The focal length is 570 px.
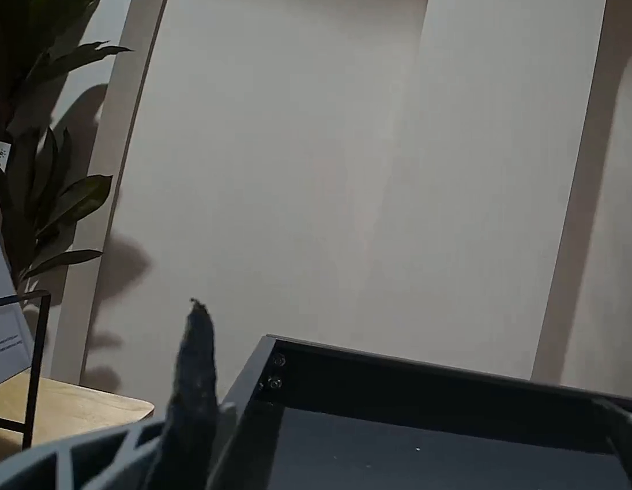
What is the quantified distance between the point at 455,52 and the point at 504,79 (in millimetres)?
155

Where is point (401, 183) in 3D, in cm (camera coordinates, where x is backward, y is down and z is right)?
(-150.8, -16.6, 22.2)

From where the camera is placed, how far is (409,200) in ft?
4.94

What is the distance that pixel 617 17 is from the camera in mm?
1637

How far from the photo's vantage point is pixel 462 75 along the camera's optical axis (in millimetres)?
1495

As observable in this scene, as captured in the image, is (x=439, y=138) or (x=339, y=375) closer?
(x=339, y=375)

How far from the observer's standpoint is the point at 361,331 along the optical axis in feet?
4.96

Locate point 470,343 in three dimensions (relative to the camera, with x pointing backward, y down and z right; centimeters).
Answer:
(-148.1, 26.9, 40.8)

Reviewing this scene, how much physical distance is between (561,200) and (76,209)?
1290 millimetres

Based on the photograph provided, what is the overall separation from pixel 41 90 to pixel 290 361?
143.5 centimetres

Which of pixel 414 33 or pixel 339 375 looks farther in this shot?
pixel 414 33

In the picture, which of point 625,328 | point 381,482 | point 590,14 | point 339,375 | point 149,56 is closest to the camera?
point 381,482

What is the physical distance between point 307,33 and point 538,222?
899 mm

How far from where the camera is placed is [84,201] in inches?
59.27

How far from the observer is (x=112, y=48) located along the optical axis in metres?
1.39

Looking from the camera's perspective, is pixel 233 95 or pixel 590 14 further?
pixel 233 95

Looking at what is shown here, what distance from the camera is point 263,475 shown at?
0.34 metres

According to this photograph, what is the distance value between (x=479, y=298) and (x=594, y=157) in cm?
62.1

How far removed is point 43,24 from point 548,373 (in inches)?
65.77

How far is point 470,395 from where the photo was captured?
48.0cm

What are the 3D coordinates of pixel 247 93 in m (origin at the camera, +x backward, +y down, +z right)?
(-1.736, -0.457, -0.216)

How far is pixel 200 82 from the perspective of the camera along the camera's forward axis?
175.3 centimetres

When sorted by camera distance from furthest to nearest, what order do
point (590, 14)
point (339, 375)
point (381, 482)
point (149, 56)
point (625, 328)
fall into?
point (149, 56), point (625, 328), point (590, 14), point (339, 375), point (381, 482)
